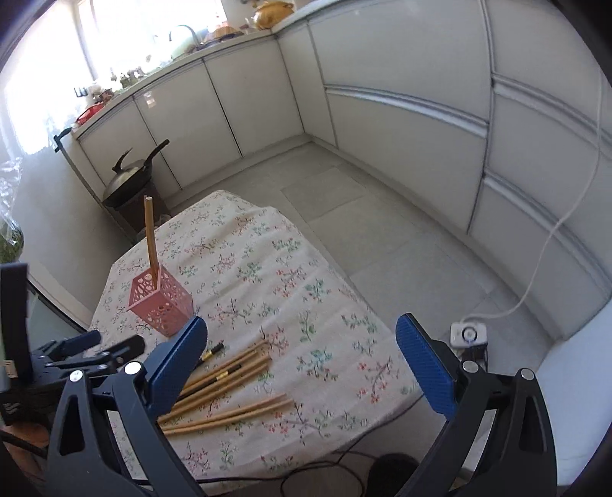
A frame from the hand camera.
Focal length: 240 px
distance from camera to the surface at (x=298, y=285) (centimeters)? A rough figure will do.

36 cm

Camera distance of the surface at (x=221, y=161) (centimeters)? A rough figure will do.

122 cm

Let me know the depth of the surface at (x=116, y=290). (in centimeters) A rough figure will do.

47 cm

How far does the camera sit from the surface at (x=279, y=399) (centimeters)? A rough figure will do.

25 cm

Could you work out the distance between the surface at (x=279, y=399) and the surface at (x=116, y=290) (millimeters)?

518 mm

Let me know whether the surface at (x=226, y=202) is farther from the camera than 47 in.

No

